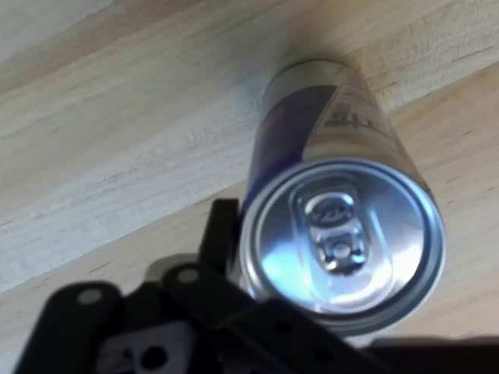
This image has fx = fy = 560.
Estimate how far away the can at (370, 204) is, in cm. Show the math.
True span ~ 4.9 cm
Endpoints: (249, 182), (440, 217)
Span in pixels = sqrt((440 - 249)**2 + (217 - 182)**2) = 194 px
Distance = focal length * true span / span in pixels = 560 * 4.9 / 194 = 14.1 cm
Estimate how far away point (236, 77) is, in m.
0.257
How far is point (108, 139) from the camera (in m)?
0.268
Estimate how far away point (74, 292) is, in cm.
10.8
